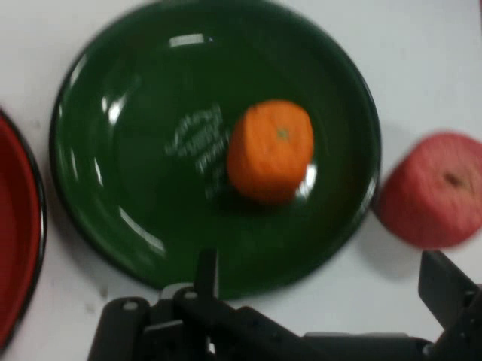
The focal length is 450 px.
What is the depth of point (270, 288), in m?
0.289
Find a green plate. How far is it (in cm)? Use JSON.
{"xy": [128, 150], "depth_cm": 32.4}
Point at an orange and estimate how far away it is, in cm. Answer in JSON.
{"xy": [270, 150], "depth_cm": 29.4}
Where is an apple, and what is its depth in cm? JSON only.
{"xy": [433, 191], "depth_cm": 28.6}
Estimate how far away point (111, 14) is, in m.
0.361
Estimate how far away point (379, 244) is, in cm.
32.5
